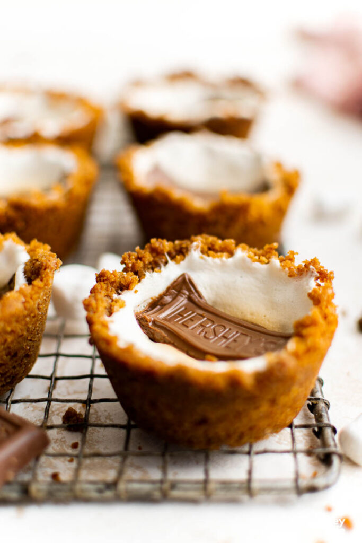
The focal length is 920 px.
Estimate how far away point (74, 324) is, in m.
0.222
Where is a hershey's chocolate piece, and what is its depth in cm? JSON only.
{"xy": [204, 326], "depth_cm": 18.7}
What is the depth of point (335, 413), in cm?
19.6
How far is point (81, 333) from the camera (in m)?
0.221
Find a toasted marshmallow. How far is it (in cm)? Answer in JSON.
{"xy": [223, 294], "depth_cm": 19.8}
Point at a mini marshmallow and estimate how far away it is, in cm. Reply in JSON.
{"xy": [72, 291], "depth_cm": 22.0}
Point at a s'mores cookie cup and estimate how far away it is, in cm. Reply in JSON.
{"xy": [212, 337], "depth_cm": 18.3}
